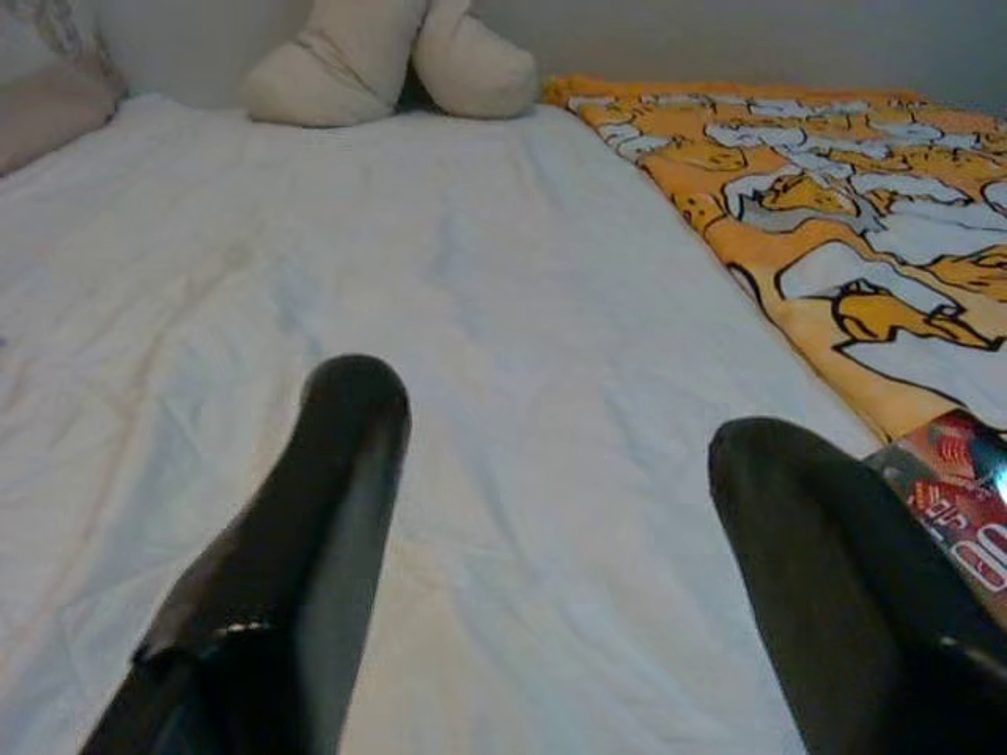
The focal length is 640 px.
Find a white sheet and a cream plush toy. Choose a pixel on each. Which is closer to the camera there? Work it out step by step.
White sheet: at (194, 255), depth ≈ 57.2 cm
Cream plush toy: at (340, 74), depth ≈ 98.8 cm
Comparison: 57.2 < 98.8
Closer: white sheet
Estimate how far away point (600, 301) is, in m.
0.522
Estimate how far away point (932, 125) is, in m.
1.059
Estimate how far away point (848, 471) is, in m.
0.079
